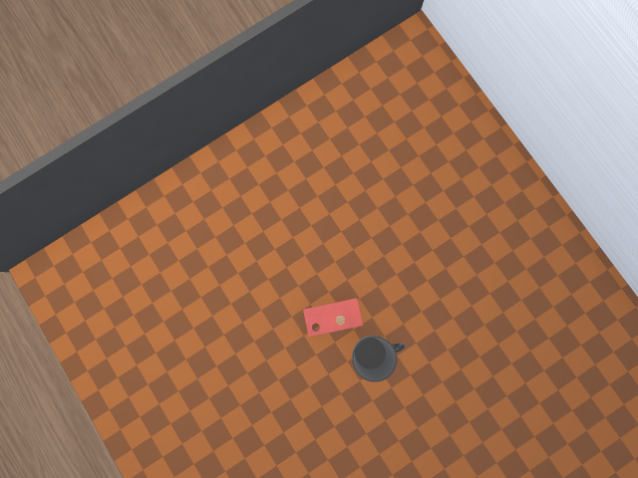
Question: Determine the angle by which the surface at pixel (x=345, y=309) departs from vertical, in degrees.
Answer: 90 degrees

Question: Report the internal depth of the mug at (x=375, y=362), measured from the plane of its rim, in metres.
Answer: 0.11 metres

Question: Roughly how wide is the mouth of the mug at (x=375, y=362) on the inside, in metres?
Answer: 0.08 metres

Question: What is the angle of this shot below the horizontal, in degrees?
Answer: 82 degrees

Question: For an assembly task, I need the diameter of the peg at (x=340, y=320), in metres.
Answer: 0.02 metres

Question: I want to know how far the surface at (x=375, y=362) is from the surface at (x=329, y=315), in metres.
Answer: 0.16 metres

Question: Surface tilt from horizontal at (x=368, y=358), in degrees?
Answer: 0 degrees

